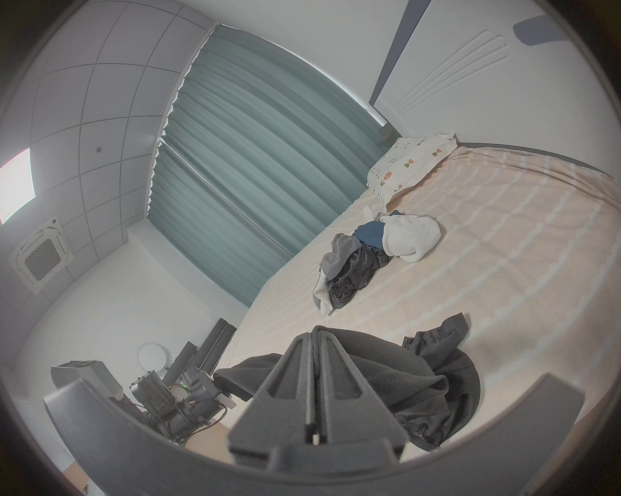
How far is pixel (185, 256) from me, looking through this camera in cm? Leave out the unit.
268
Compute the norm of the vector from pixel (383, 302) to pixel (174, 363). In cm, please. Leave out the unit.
285
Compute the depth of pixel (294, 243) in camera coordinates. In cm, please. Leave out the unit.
207
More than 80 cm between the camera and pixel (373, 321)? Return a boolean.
False
